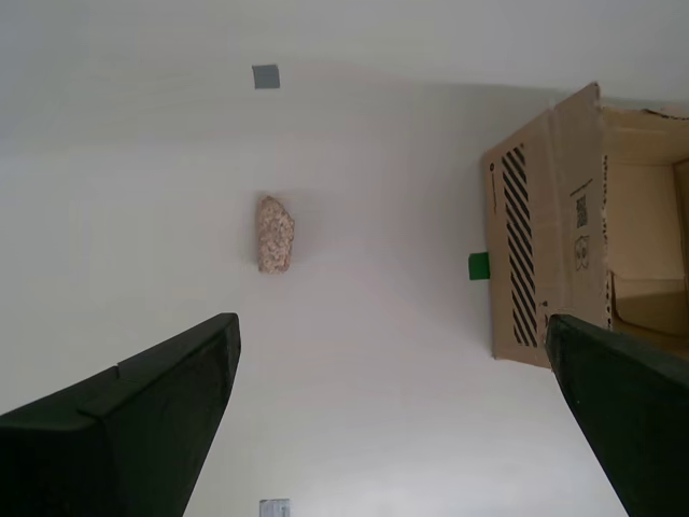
how far the surface at [95, 45] from the surface at [571, 205]
A rough figure will do. 41 cm
is the surface at [243, 361] further away than 56 cm from cam
Yes or no? no
the depth at the surface at [171, 445]? A rough figure will do. 7 cm
Estimate the distance from the camera to the surface at [95, 45]. A rough figure will do. 36 cm
Q: distance between the surface at [419, 173] and the surface at [243, 361]? A rough figure will do. 23 cm
